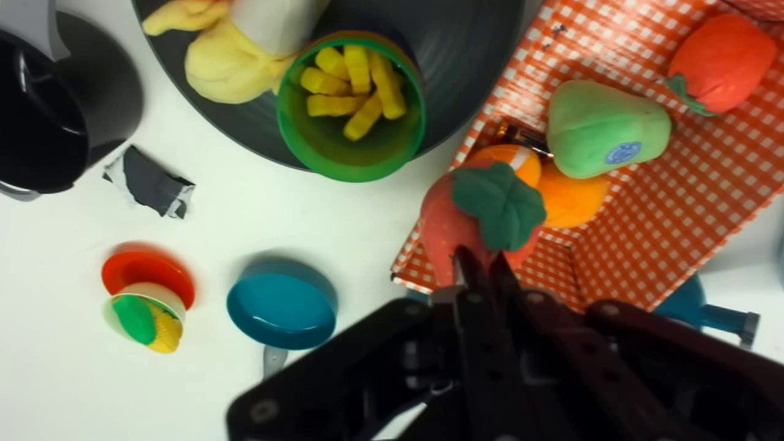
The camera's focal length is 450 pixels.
Question: Would the red toy go between two walls 2 cm apart?
Answer: Nope.

Question: Is the green pear small enough across to fit a 9.1 cm opening?
Answer: Yep.

Question: how far away is the orange plushy from the camera in this shot
No need to be exact. Answer in a sentence.
Answer: In camera coordinates, the orange plushy has a depth of 33 cm.

Question: What does the green pear measure lengthwise? No need to be exact. Answer in a sentence.
Answer: The object referred to as the green pear is roughly 8 cm long.

